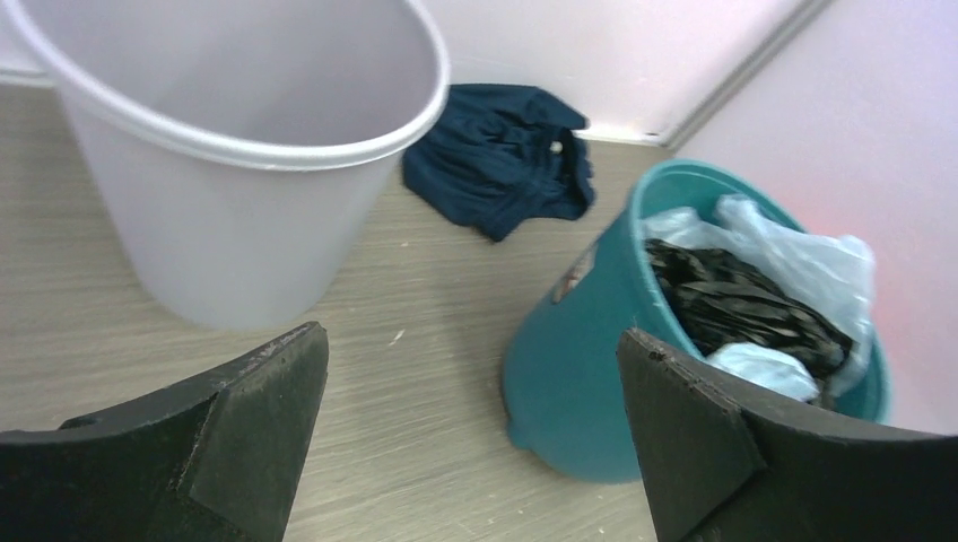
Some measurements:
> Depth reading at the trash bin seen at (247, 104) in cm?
46.2cm.
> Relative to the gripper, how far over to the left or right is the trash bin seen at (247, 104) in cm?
Left 21.7cm.
